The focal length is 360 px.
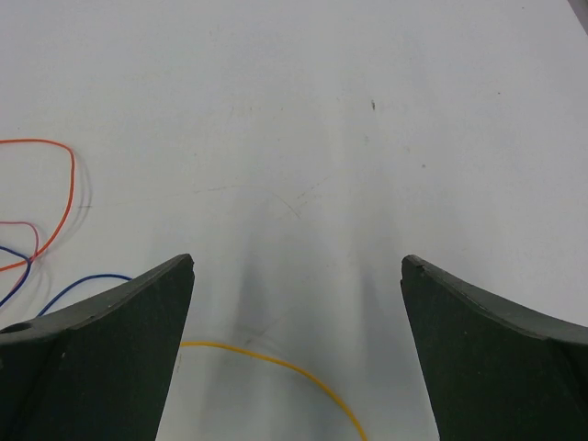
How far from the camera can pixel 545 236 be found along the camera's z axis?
0.689 feet

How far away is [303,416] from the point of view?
0.178m

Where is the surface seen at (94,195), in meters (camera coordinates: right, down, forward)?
(-0.143, -0.019, 0.251)

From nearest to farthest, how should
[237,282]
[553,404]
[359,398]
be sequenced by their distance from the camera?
[553,404]
[359,398]
[237,282]

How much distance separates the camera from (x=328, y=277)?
210 mm

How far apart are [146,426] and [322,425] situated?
98mm

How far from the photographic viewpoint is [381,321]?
196mm

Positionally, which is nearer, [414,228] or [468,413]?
[468,413]

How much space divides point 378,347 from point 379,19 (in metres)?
0.274

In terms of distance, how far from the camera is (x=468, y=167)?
0.774 ft

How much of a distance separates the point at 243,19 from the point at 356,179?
203mm

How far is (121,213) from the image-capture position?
0.242 metres

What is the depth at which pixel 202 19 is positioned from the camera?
33.3 centimetres

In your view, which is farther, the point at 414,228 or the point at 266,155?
the point at 266,155

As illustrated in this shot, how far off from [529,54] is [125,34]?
35.1cm

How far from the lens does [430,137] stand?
25.0 cm

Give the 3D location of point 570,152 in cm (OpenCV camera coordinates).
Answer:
(18.0, -4.7, 23.6)

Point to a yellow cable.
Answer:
[276,360]
